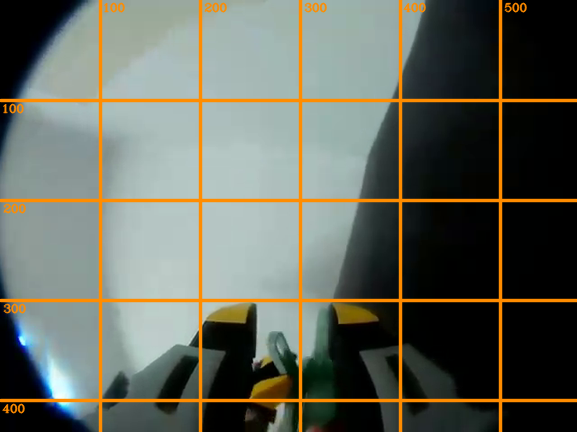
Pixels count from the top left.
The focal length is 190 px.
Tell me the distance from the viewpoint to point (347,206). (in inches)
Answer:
about 23.0 in
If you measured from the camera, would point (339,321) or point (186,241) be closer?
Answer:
point (339,321)
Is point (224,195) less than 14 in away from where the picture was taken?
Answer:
no
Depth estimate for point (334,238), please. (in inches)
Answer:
about 23.4 in
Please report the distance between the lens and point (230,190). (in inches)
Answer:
about 26.4 in
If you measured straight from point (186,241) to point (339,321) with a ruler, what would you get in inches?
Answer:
about 31.1 in
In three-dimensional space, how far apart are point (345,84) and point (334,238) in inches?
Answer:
about 17.9 in
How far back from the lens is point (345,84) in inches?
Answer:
about 9.7 in
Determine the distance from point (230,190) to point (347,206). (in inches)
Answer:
about 16.3 in
